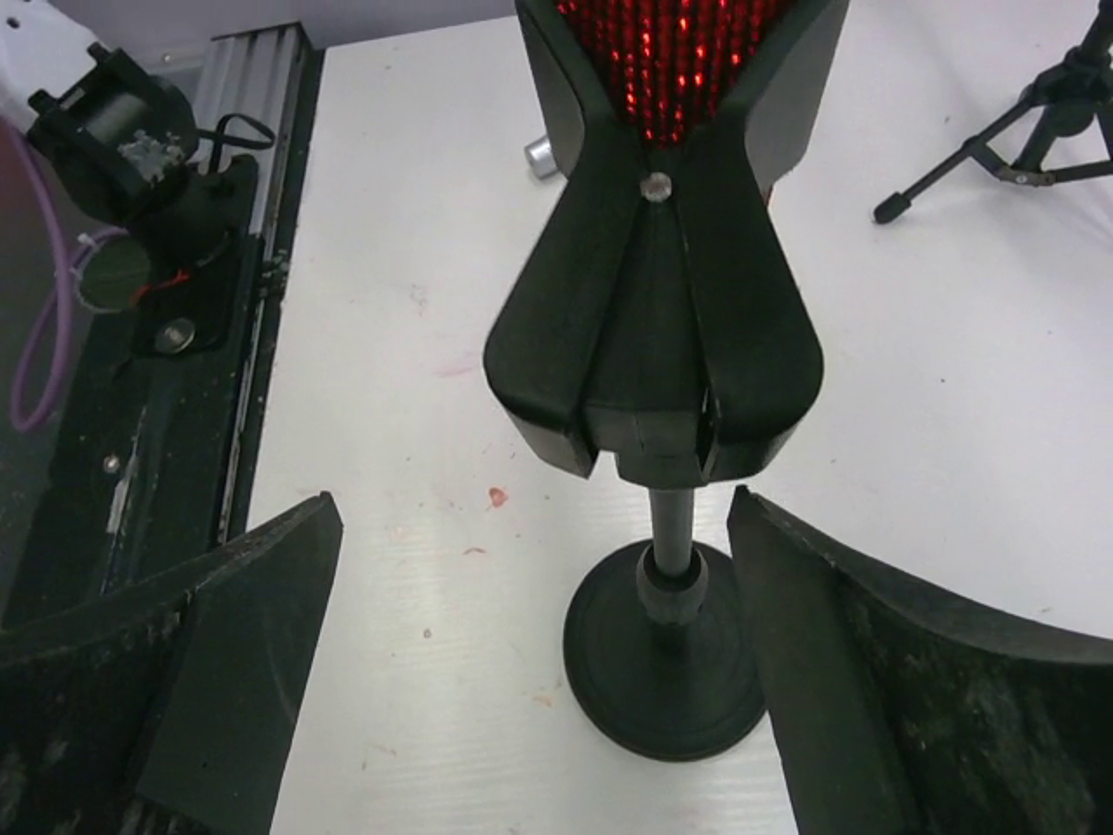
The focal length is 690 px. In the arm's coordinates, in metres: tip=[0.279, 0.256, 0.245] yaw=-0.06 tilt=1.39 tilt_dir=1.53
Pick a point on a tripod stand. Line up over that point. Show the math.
Tripod stand: at (1072, 91)
Spot straight below the gripper: (598, 678)
Gap right in the picture ≈ 0.282 m
Gap up in the picture ≈ 0.289 m
Picture right, in the arm's axes = (cos(yaw), sin(yaw)) = (cos(-0.06), sin(-0.06)) = (0.998, -0.060)
Picture up, in the arm's axes = (-sin(yaw), cos(yaw)) = (0.060, 0.998)
Move = gap right * picture right + gap up * picture up = 0.282 * (0.998, -0.060) + 0.289 * (0.060, 0.998) = (0.299, 0.272) m
Goal = tip + move = (0.279, 0.256) + (0.299, 0.272) = (0.578, 0.528) m
Length of the move = sqrt(0.299^2 + 0.272^2) = 0.404 m
Lined up already (within 0.02 m)? 0.404 >= 0.02, so no
